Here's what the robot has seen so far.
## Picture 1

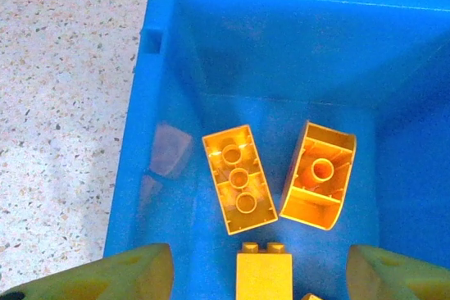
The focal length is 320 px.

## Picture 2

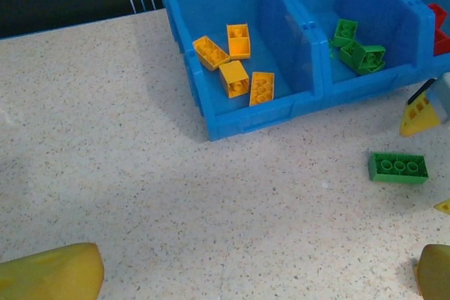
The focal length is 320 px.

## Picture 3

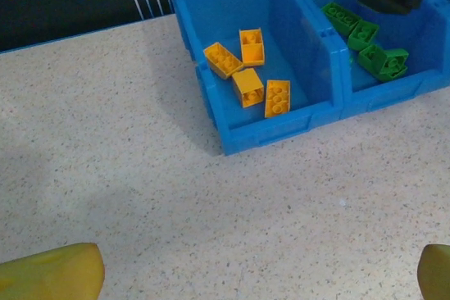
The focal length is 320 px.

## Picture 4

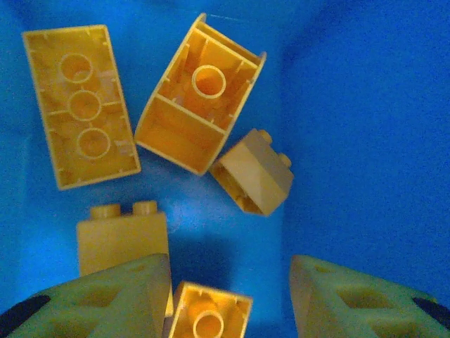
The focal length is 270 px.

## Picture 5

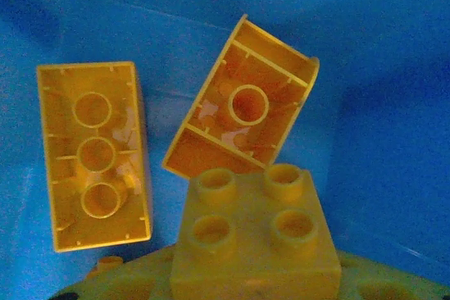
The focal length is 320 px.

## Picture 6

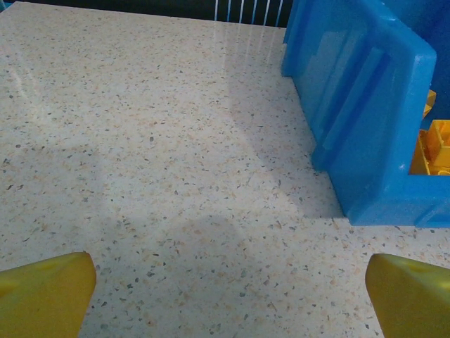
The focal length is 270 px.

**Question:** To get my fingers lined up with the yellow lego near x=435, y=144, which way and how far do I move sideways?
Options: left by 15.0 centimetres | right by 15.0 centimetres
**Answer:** right by 15.0 centimetres

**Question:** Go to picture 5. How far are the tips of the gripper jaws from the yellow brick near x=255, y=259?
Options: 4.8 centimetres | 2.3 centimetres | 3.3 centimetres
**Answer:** 3.3 centimetres

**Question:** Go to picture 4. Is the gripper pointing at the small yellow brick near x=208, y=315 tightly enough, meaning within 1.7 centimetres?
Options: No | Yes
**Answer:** No

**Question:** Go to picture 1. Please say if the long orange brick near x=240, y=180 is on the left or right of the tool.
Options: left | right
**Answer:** left

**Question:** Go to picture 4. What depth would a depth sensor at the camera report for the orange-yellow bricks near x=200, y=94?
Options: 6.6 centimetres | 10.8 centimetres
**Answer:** 10.8 centimetres

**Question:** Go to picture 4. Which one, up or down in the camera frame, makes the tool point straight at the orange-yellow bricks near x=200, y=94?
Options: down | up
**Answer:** up

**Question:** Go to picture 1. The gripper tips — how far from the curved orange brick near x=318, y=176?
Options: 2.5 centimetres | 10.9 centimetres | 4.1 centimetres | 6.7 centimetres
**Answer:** 10.9 centimetres

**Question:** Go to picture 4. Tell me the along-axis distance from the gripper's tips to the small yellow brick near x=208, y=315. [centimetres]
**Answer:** 0.8 centimetres

